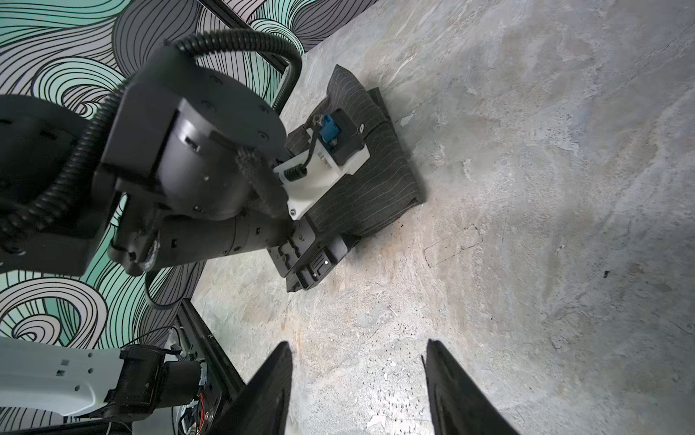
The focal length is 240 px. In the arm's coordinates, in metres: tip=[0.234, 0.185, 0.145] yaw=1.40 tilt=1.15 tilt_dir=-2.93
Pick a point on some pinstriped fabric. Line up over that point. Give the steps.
Pinstriped fabric: pixel (370, 198)
Spot straight below the gripper: (469, 360)
Error right in the picture ~ -0.067 m
Error up in the picture ~ 0.160 m
Picture right, in the arm's axes = (cos(yaw), sin(yaw)) = (cos(1.40), sin(1.40)) = (0.170, 0.985)
Picture up, in the arm's axes = (-sin(yaw), cos(yaw)) = (-0.985, 0.170)
Move = error right * picture right + error up * picture up = -0.067 * (0.170, 0.985) + 0.160 * (-0.985, 0.170) = (-0.169, -0.039) m
New position = tip + move = (0.234, 0.185) + (-0.169, -0.039) = (0.065, 0.146) m
Distance to move = sqrt((-0.169)**2 + (-0.039)**2) = 0.173 m
Lined up before the move (within 0.02 m)? 0.173 >= 0.02, so no
